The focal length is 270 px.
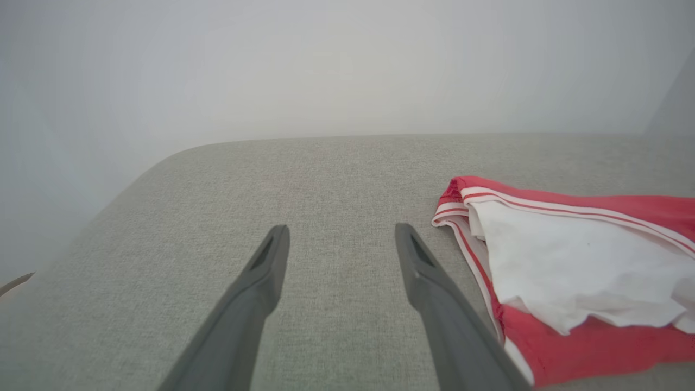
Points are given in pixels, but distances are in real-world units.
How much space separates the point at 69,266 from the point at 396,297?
1.012ft

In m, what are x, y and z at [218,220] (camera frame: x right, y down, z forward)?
(-0.133, 0.034, 0.272)

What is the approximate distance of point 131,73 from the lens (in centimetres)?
52.4

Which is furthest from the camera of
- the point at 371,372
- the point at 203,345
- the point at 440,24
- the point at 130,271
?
the point at 440,24

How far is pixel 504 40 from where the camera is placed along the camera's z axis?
0.488 metres

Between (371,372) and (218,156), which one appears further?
(218,156)

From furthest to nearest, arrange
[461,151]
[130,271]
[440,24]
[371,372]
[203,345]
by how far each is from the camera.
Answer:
[440,24] → [461,151] → [130,271] → [371,372] → [203,345]

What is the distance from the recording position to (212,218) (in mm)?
274

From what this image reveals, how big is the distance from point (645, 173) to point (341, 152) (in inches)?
13.82

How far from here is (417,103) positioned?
555mm

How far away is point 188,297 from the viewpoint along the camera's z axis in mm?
201

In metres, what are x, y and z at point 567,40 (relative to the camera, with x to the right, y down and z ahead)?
(0.418, -0.279, 0.487)

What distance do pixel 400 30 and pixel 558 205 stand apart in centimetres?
41.9

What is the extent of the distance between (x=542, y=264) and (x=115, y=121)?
796 mm

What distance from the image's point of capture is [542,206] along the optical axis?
19.1cm

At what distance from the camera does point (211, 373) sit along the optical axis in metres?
0.052

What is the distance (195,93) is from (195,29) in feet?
0.406

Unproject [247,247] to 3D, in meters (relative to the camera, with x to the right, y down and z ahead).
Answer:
(-0.088, 0.054, 0.235)

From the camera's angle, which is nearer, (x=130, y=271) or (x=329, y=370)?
(x=329, y=370)

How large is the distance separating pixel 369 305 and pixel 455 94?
0.497 metres

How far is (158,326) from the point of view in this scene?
7.23 inches

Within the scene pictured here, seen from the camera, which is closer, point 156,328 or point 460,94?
point 156,328

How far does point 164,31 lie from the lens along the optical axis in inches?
18.91
